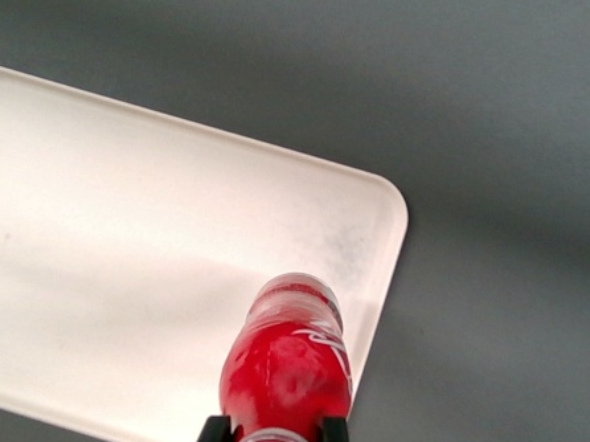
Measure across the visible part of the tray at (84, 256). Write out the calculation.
Physical size ≈ 27.4 cm
Edges: (95, 436), (185, 120)
Apparent size = sqrt((185 - 95)^2 + (436 - 120)^2) = 329 px
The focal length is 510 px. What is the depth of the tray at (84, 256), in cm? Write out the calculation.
Depth = focal length * physical size / apparent size = 510 * 27.4 / 329 = 42.5 cm
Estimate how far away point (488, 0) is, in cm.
39.3
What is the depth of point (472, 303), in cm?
41.4
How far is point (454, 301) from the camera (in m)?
0.414
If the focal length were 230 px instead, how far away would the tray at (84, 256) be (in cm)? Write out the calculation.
Depth = focal length * physical size / apparent size = 230 * 27.4 / 329 = 19.2 cm
